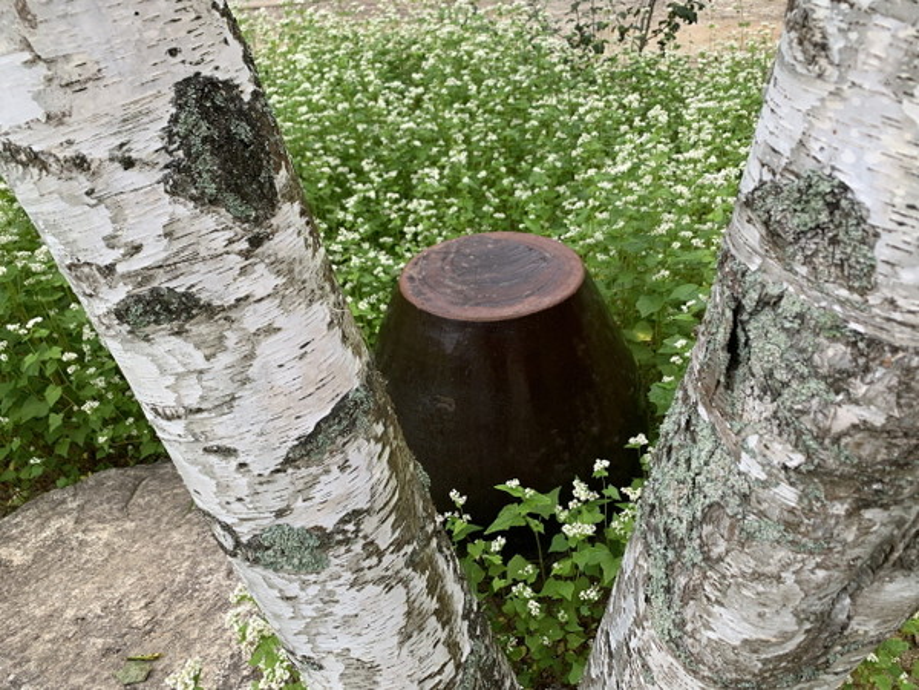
Q1. camera to the spot at <242, 82> distance pls
Use a full sentence.
A1. The picture puts the spot at <242, 82> at a depth of 127 cm.

Q2. camera to the dark brown clay pot distance pls
Use a full sentence.
A2. The picture puts the dark brown clay pot at a depth of 206 cm.

Q3. camera to the spot at <265, 491> distance pls
Use a full sentence.
A3. The picture puts the spot at <265, 491> at a depth of 140 cm.

Q4. camera to the spot at <895, 177> distance pls
Use a full sentence.
A4. The picture puts the spot at <895, 177> at a depth of 115 cm.

